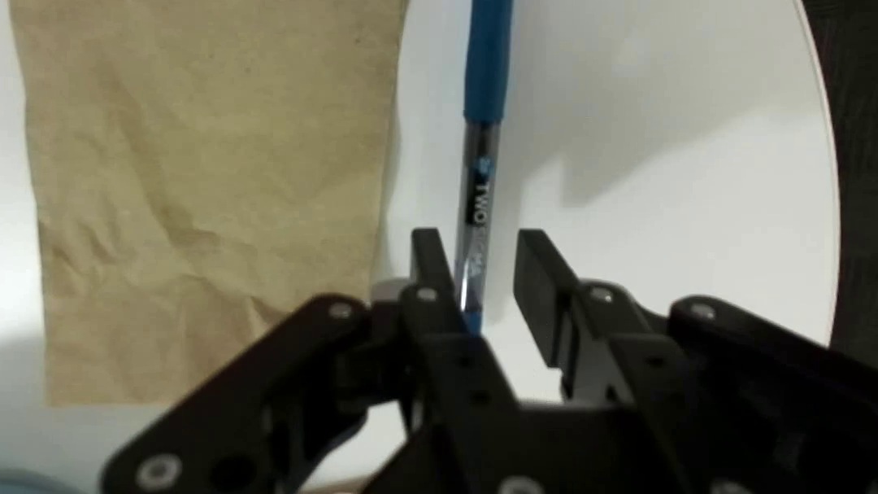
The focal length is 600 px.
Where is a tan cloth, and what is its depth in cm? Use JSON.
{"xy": [210, 112], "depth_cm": 17.2}
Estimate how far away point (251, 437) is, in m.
0.09
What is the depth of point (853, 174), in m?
1.03
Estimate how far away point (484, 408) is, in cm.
8.6
